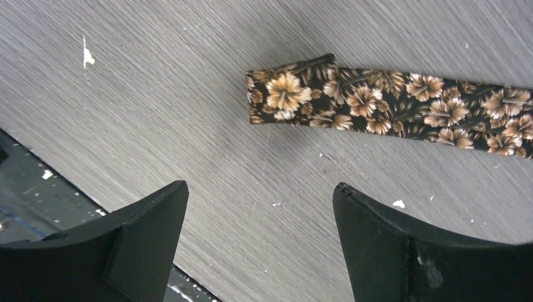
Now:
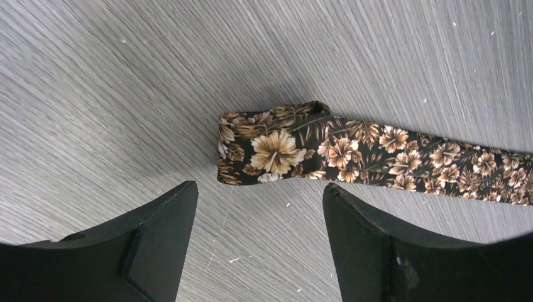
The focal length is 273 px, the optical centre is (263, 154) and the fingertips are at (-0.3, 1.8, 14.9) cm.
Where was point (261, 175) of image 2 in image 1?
[276, 112]
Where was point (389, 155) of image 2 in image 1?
[421, 103]
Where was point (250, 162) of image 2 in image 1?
[267, 102]
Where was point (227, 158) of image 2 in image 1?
[252, 102]
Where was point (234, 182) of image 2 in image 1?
[258, 121]
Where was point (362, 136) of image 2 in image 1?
[384, 85]
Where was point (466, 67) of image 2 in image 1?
[521, 2]
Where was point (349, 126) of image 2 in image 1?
[367, 75]
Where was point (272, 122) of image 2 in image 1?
[279, 68]
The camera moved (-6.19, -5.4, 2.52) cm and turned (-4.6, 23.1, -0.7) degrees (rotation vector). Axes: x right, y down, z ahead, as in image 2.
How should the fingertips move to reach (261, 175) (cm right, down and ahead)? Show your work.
Match in image 1: (276, 112)
Lens distortion: small
Without the rotation = (276, 112) rotated by (4.6, -23.1, 0.7) degrees = (162, 85)
Shift in x = 162 − 261 = -99 px
Pixels from centre = 162 − 263 = -101 px
Depth = (focal length × move right − pixels from centre × move ahead) / shift = (273 × (-6.19) − (-101) × 2.52) / (-99) = (-1689.87 − (-254.52)) / (-99) = -1435.35 / (-99) = 14.5 cm
Right of the camera = (x − centre x) × depth / focal length = (261 − 263) × 14.5 / 273 = -0.1 cm
Down from the camera = (y − centre y) × depth / focal length = (175 − 154) × 14.5 / 273 = 1.1 cm
From the fingertips = (right, down, depth) − fingertips = (-0.1, 1.1, 14.5) − (-0.3, 1.8, 14.9) = (0.2, -0.7, -0.4) cm
Is that point where the fingertips would close? yes
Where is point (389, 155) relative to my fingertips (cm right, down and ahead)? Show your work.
Match in image 1: (421, 103)
Lens distortion: small
Without the rotation = (421, 103) rotated by (4.6, -23.1, 0.7) degrees = (298, 89)
Shift in x = 298 − 389 = -91 px
Pixels from centre = 298 − 263 = 35 px
Depth = (focal length × move right − pixels from centre × move ahead) / shift = (273 × (-6.19) − 35 × 2.52) / (-91) = (-1689.87 − 88.2) / (-91) = -1778.07 / (-91) = 19.5 cm
Right of the camera = (x − centre x) × depth / focal length = (389 − 263) × 19.5 / 273 = 9.0 cm
Down from the camera = (y − centre y) × depth / focal length = (155 − 154) × 19.5 / 273 = 0.1 cm
From the fingertips = (right, down, depth) − fingertips = (9.0, 0.1, 19.5) − (-0.3, 1.8, 14.9) = (9.3, -1.7, 4.6) cm
Is that point where the fingertips would close? no
